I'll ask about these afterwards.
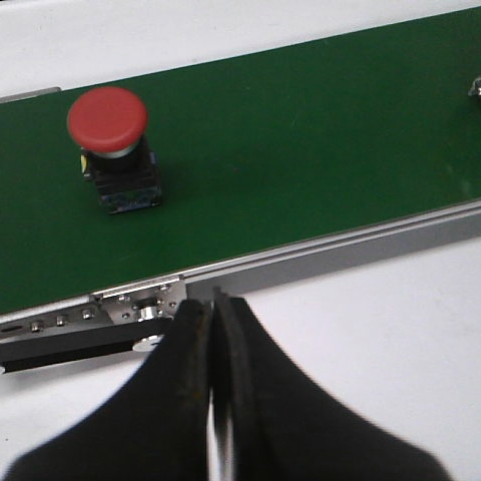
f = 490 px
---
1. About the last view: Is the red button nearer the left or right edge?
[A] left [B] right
A
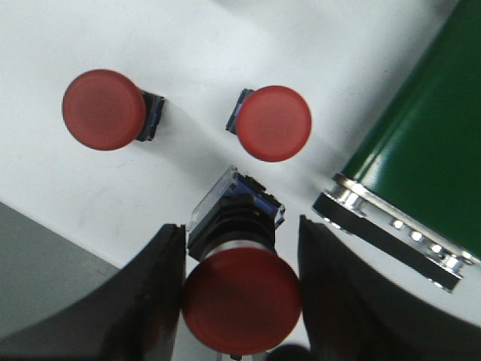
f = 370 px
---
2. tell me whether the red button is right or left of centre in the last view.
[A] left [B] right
A
